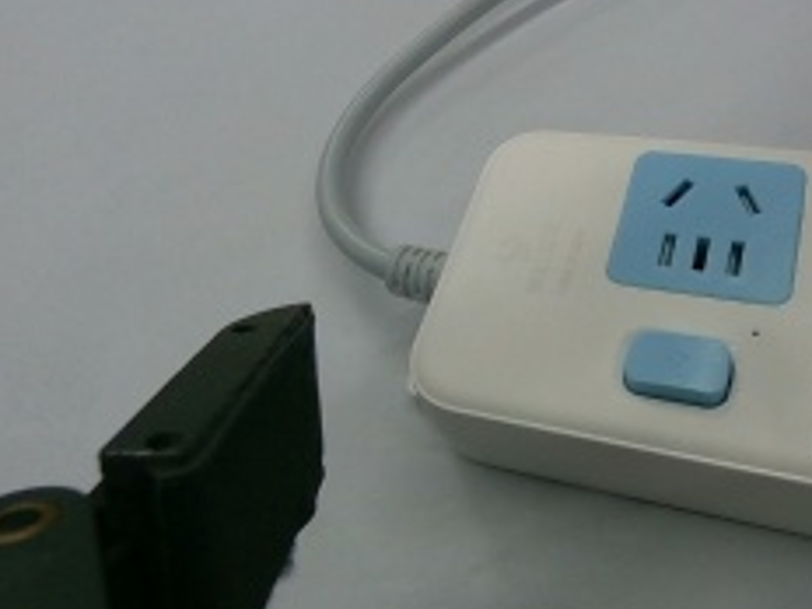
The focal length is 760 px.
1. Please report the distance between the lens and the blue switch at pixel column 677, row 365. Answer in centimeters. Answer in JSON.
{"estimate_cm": 13.1}
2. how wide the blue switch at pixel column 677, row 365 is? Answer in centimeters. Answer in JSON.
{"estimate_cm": 1.7}
